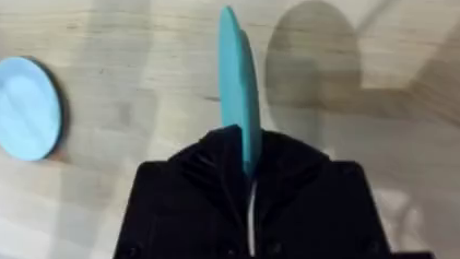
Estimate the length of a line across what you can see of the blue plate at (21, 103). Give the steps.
Actual span ≈ 11.3 cm
Edge pixels: (23, 58), (23, 159)
Span in the image = 159 - 58 = 101 px
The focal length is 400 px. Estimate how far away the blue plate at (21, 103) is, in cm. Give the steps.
Distance from the camera = focal length × actual span / span in the image = 400 × 11.3 / 101 = 44.8 cm
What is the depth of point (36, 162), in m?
0.451
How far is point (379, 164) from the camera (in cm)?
30.3
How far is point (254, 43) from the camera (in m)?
0.327
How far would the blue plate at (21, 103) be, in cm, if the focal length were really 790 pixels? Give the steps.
Distance from the camera = focal length × actual span / span in the image = 790 × 11.3 / 101 = 88.4 cm
